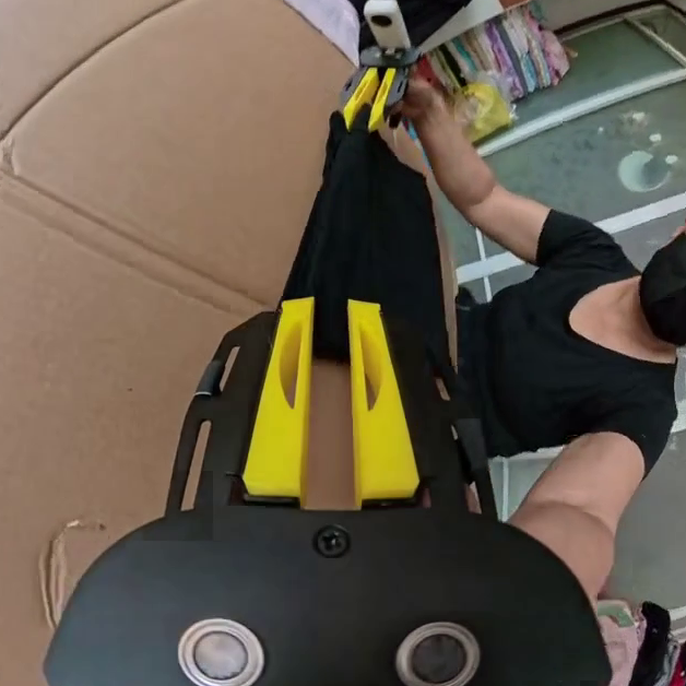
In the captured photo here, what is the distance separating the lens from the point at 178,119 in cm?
22.9

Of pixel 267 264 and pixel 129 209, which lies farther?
pixel 267 264

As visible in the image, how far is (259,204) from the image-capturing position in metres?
0.300

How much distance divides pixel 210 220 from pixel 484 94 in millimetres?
2756

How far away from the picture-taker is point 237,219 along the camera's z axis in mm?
276

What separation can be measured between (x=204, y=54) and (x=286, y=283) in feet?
1.079

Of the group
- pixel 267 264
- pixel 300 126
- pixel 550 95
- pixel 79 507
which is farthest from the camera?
pixel 550 95

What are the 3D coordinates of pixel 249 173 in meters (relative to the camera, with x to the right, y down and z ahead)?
(-0.102, -0.185, 0.294)

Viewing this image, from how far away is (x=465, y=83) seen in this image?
76.58 inches

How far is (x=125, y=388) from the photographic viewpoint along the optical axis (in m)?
0.182

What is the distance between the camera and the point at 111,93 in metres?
0.171

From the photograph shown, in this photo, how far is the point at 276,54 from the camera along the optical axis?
0.360 metres

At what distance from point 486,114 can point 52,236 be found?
2846 millimetres

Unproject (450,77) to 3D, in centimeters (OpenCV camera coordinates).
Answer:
(97.7, -222.2, 191.4)

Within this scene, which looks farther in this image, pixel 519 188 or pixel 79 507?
pixel 519 188

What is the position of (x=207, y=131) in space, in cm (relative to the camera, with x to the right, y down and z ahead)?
(-14.3, -22.0, 25.5)

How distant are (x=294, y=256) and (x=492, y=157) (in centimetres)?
278.4

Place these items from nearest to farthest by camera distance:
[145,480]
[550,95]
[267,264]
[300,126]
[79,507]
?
[79,507], [145,480], [267,264], [300,126], [550,95]

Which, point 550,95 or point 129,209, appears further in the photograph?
point 550,95

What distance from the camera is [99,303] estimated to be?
0.570 feet

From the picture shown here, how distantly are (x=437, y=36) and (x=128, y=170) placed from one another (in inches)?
104.91

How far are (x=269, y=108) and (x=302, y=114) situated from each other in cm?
6.9

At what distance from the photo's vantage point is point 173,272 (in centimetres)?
22.1
